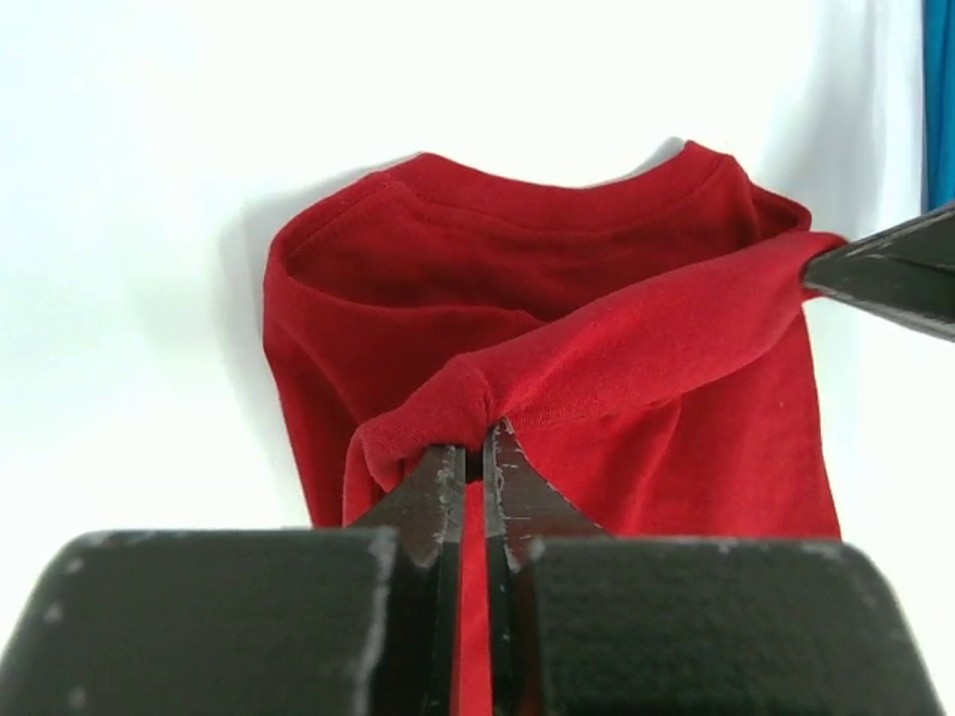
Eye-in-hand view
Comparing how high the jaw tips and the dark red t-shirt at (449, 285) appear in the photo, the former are lower.
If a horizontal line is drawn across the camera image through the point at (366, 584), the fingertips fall above it.
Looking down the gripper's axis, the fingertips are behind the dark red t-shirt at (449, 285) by 0.066 metres.
